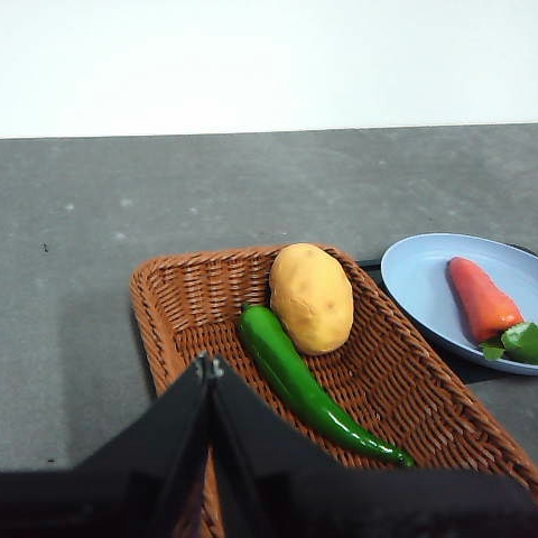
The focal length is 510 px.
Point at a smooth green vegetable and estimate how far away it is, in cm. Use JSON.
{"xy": [266, 341], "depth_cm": 37.9}
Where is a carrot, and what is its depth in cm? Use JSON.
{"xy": [490, 311], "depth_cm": 45.3}
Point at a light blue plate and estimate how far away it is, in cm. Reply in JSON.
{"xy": [414, 268], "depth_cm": 53.7}
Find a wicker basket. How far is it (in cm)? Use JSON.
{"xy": [386, 376], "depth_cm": 37.2}
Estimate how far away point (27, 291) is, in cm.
46.6
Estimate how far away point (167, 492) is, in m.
0.07
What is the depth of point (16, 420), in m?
0.36
